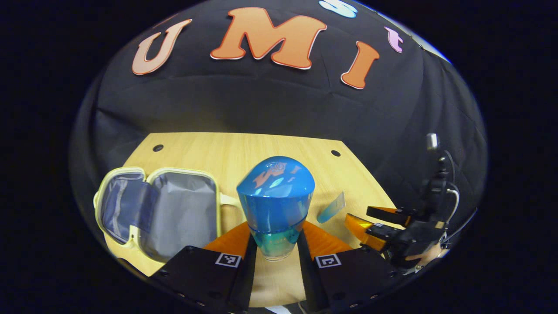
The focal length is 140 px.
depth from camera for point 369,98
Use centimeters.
55 cm
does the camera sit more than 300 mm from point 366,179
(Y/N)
Y
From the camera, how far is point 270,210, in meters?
0.08 m
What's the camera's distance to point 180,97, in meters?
0.42 m
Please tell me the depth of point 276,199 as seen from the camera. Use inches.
3 in
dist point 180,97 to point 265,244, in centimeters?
63 cm
